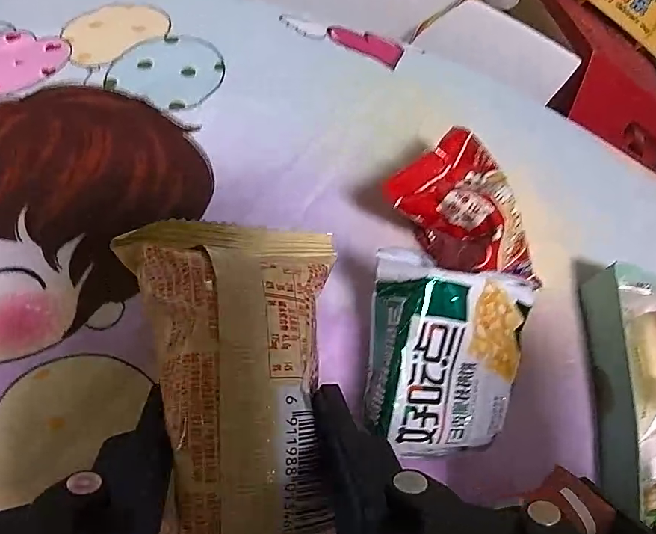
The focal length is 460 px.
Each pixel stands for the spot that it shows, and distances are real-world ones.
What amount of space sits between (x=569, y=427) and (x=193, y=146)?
0.720 feet

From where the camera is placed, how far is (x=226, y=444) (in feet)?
0.298

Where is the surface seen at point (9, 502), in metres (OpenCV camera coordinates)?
(-0.093, 0.072, 0.100)

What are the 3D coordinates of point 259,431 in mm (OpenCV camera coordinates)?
(-14, 35, 94)

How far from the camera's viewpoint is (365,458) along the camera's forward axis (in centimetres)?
8.9

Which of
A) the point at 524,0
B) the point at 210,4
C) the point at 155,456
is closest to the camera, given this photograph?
the point at 155,456

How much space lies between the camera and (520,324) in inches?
6.06

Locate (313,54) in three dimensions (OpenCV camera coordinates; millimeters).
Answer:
(-4, -124, 250)

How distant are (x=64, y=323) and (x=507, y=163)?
0.256 metres

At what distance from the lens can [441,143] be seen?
20.0 cm

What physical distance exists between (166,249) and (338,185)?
116mm

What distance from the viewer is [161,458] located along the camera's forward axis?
3.35 inches

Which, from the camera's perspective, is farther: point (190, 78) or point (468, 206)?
point (190, 78)

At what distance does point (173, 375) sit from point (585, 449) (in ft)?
0.668

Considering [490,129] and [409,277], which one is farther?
[490,129]

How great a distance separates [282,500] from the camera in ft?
0.305

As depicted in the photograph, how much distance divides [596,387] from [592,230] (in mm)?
114

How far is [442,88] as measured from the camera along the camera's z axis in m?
0.282

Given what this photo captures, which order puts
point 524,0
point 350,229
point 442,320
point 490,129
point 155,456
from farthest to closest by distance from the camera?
point 524,0 > point 490,129 > point 350,229 > point 442,320 > point 155,456

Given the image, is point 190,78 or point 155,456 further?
point 190,78

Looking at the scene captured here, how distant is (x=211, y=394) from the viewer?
9.2 centimetres

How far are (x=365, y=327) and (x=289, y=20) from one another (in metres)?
0.201

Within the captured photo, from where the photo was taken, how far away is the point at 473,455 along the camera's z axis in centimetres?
16.9
